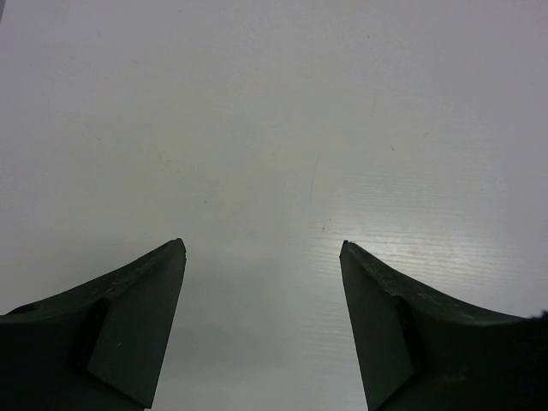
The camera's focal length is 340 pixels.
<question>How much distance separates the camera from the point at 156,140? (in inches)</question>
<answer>Around 11.3 inches.</answer>
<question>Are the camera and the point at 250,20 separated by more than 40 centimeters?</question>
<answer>Nope.</answer>
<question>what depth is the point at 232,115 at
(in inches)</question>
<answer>Around 11.5 inches.</answer>
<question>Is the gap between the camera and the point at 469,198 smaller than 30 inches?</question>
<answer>Yep.</answer>
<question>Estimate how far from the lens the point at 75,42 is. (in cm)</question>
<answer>Around 30.1 centimeters.</answer>
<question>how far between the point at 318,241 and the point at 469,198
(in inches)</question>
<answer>Around 5.3 inches.</answer>
